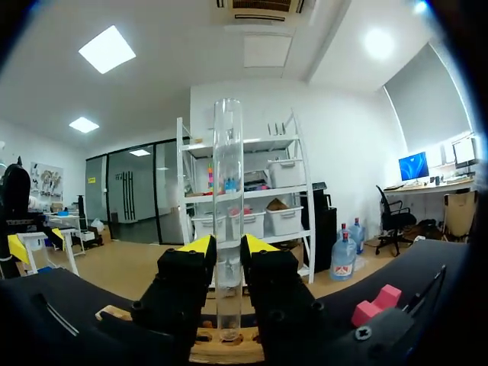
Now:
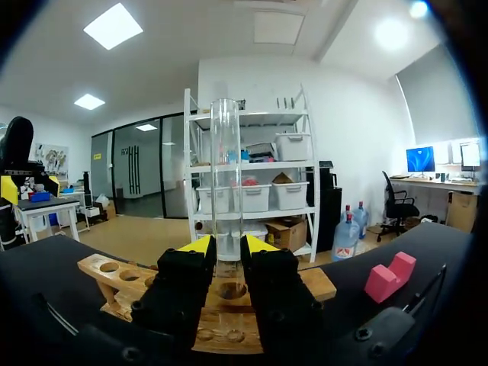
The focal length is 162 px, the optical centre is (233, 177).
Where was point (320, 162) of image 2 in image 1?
[313, 185]
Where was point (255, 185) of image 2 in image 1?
[249, 214]
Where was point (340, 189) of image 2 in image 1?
[335, 209]
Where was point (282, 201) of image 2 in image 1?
[277, 227]
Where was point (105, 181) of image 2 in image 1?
[100, 206]
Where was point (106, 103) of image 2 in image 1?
[100, 127]
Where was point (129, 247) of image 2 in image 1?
[125, 273]
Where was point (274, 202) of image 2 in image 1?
[269, 228]
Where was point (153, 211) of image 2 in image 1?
[148, 237]
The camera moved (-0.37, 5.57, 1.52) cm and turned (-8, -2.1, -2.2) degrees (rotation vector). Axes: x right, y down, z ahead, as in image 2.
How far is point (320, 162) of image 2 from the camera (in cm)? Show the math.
In image 1: (313, 185)
Lens distortion: too large to triangulate
Estimated depth ≈ 167.4 cm
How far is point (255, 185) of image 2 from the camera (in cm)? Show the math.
In image 1: (249, 214)
Lens distortion: small
Corrected for the turn = (249, 214) rotated by (8, 2.1, 2.2) degrees = (254, 192)
Shift in y = 192 - 185 = 7 px, too small to triangulate
Estimated depth ≈ 129.6 cm
